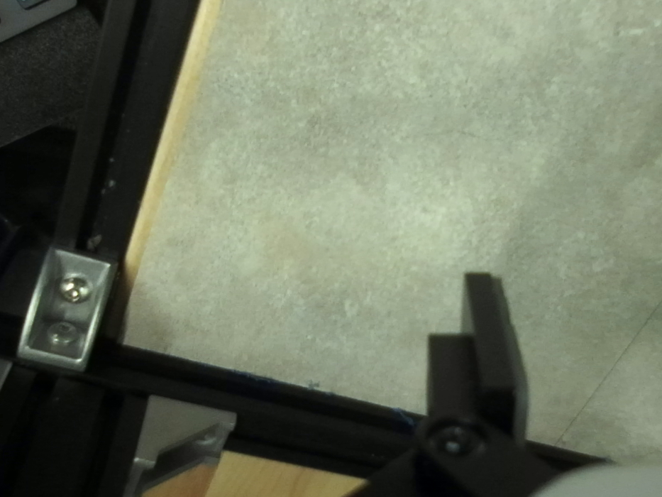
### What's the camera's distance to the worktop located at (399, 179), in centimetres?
23 centimetres from the camera.

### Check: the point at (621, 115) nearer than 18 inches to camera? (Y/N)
Y.

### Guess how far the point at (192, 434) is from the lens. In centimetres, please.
About 24 centimetres from the camera.

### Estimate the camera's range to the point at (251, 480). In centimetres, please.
Somewhere near 29 centimetres.

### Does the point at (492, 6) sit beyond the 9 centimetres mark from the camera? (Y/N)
Y.

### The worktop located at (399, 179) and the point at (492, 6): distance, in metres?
Straight line: 0.06 metres.

